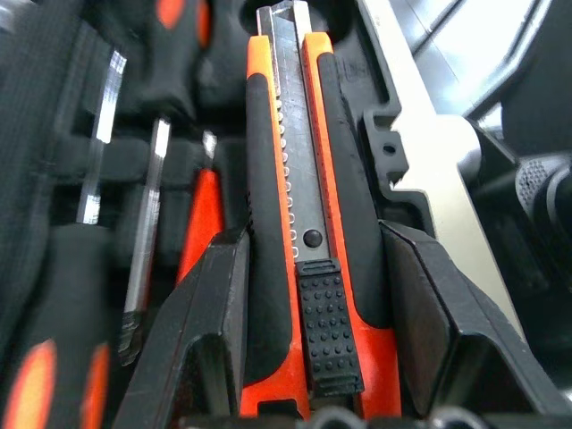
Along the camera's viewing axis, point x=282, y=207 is 92 mm out.
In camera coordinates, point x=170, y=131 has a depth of 126 mm.
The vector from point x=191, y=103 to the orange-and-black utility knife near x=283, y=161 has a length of 54 mm.
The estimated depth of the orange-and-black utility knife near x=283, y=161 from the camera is 102 mm.
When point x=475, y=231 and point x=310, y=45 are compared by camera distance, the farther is point x=475, y=231.
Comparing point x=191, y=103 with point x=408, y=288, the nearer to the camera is point x=408, y=288.
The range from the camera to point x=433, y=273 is 66 mm.
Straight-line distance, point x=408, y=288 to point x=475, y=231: 84 mm.
